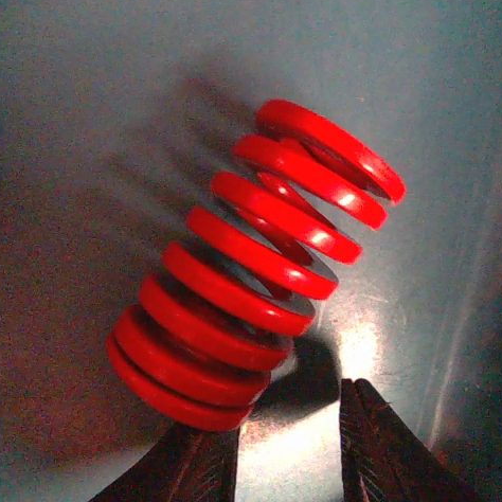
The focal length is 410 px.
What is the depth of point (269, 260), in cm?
6.0
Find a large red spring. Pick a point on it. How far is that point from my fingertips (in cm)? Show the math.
Where the fingertips would meet: pixel (288, 398), depth ~ 9.5 cm
Large red spring: pixel (197, 348), depth ~ 6.5 cm
Forward = object depth - fingertip depth = 6.5 - 9.5 = -3.0 cm
Right of the fingertips ~ -1.5 cm
Down from the fingertips ~ -1.8 cm
Total distance = sqrt(forward**2 + right**2 + down**2) = sqrt((-3.0)**2 + (-1.5)**2 + (-1.8)**2) = 3.8 cm
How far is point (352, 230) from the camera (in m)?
0.092
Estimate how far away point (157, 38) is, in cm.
7.8
